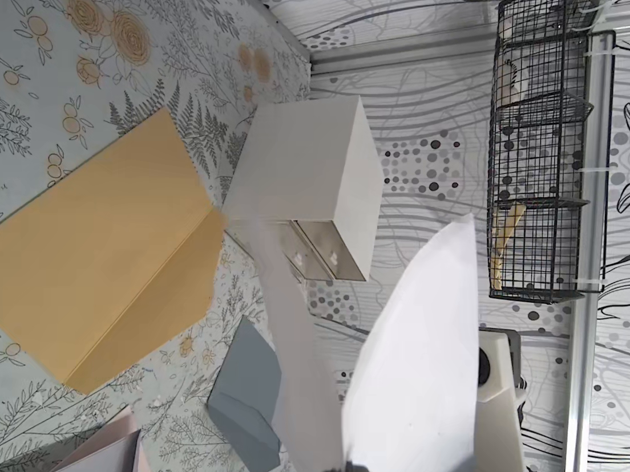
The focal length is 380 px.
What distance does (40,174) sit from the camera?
288mm

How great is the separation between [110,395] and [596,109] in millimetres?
687

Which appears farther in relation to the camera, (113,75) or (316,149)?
(316,149)

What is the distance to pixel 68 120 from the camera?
1.008 feet

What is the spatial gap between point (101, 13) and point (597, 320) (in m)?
0.702

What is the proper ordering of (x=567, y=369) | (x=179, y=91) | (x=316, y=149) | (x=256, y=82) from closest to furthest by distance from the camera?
(x=179, y=91) < (x=316, y=149) < (x=256, y=82) < (x=567, y=369)

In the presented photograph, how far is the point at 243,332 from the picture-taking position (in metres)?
0.510

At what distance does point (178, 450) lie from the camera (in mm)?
406

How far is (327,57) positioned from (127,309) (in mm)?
551

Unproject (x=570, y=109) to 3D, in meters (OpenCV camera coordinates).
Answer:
(0.377, -0.172, 0.557)

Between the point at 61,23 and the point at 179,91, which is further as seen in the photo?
the point at 179,91

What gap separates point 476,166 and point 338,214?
342mm

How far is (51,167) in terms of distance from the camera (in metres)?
0.295

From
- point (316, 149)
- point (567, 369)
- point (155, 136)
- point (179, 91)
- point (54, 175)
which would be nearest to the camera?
point (54, 175)

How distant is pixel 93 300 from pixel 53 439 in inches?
3.96

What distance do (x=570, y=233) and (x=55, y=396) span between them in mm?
643

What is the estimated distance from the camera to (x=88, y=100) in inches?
12.65

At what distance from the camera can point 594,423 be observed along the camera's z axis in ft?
1.811

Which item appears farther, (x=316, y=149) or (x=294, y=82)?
(x=294, y=82)

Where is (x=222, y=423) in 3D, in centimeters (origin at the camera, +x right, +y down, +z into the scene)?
(-11.2, 21.7, 46.8)

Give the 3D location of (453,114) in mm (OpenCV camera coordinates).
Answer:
(237, -191, 656)

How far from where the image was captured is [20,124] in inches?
10.92

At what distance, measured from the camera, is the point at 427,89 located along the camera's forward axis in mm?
674
